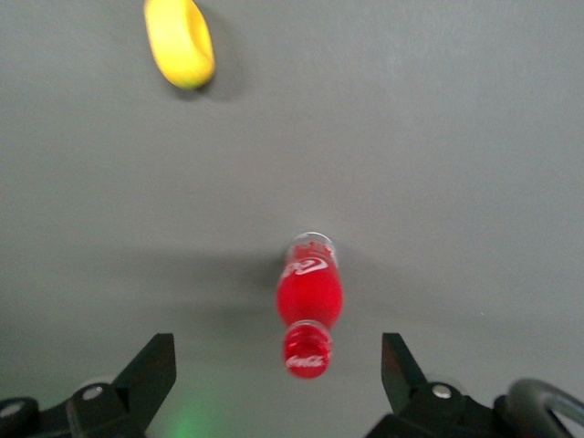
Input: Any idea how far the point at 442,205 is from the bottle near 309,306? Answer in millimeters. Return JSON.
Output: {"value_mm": 201}
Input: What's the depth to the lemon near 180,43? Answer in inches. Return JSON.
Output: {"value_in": 11.1}
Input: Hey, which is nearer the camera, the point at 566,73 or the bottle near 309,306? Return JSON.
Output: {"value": "bottle near 309,306"}
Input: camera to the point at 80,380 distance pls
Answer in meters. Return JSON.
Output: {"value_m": 0.423}
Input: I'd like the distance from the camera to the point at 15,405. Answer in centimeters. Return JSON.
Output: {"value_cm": 9.4}
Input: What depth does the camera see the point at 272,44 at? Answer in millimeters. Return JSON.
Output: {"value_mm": 332}
